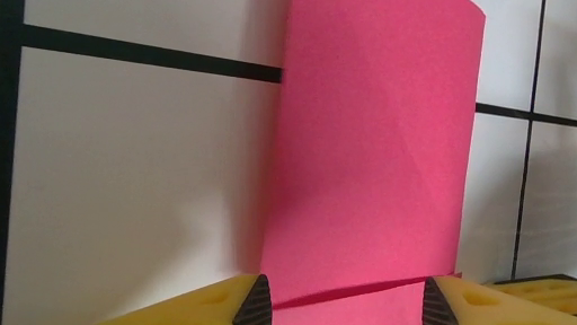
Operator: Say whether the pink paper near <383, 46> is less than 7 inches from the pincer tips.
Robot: yes
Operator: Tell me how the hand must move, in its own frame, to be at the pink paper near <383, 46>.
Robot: right by 0.4 inches / up by 1.4 inches / forward by 2.4 inches
